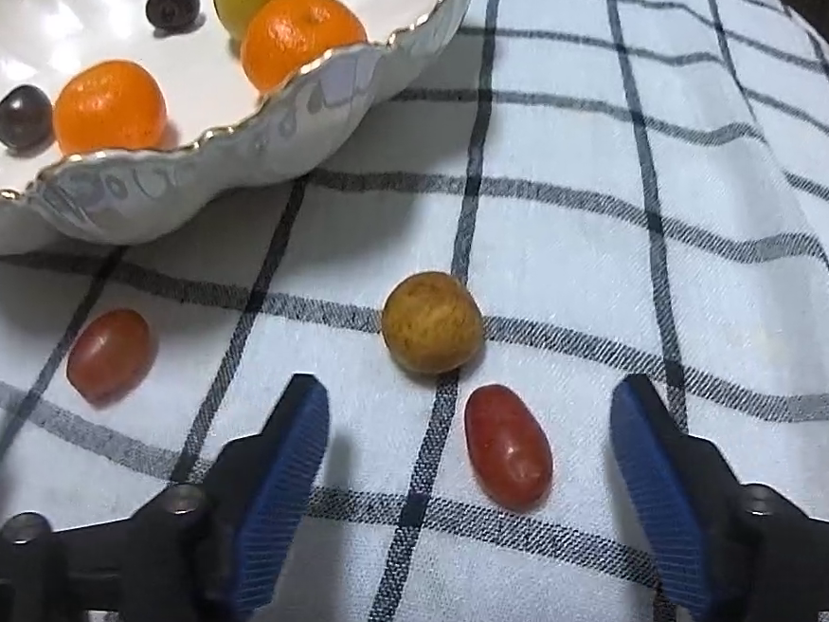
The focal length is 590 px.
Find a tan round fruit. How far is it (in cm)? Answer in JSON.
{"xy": [431, 320], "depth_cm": 13.7}
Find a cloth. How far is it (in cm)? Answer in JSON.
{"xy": [652, 174], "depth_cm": 19.6}
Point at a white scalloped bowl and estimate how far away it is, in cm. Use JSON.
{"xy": [42, 11], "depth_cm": 24.8}
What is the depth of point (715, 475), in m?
0.081
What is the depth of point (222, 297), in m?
0.165
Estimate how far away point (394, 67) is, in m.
0.169
